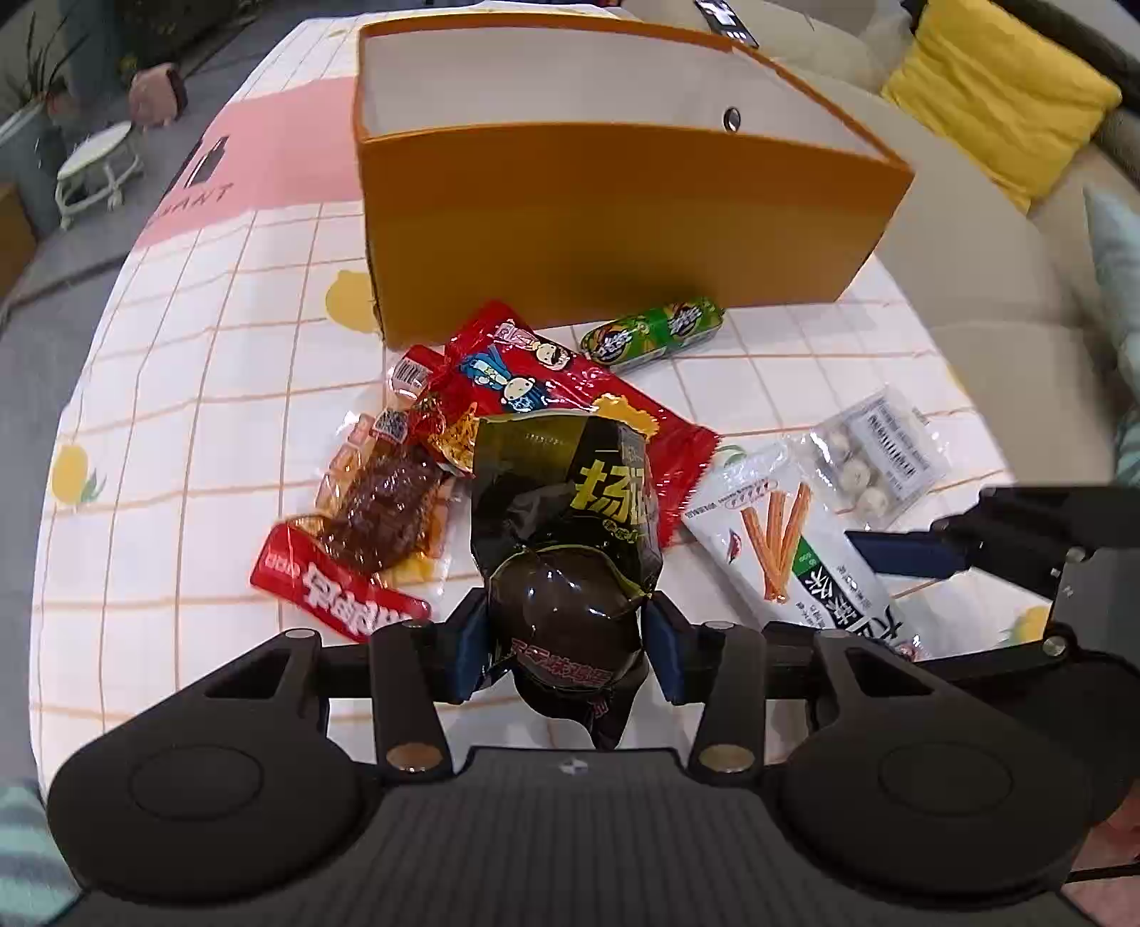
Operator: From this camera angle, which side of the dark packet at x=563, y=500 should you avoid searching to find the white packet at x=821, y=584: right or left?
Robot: Left
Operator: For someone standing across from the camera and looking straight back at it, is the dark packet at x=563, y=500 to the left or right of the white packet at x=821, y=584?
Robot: Right
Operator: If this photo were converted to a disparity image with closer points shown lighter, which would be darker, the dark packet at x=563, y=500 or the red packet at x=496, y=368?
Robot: The red packet
